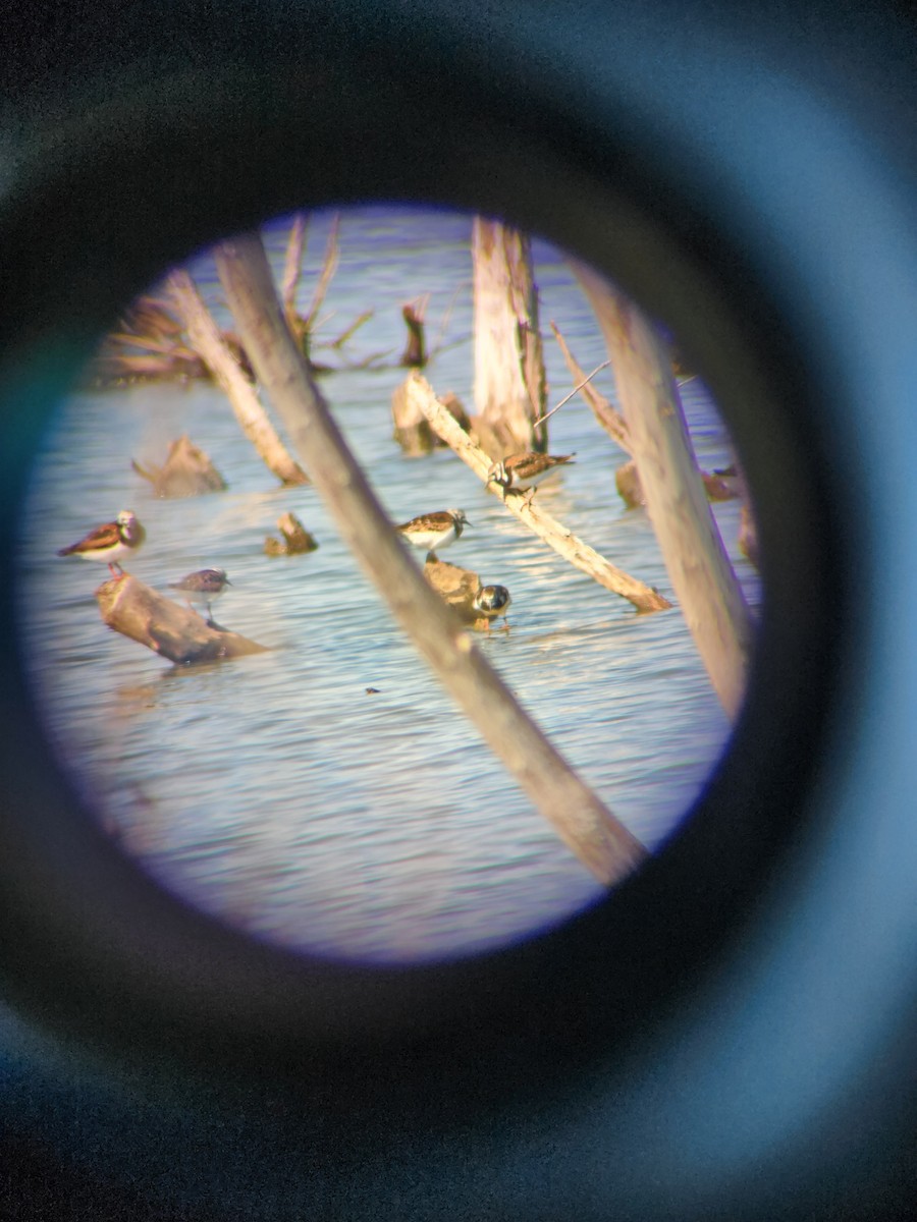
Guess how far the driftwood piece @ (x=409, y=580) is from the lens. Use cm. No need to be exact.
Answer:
389cm
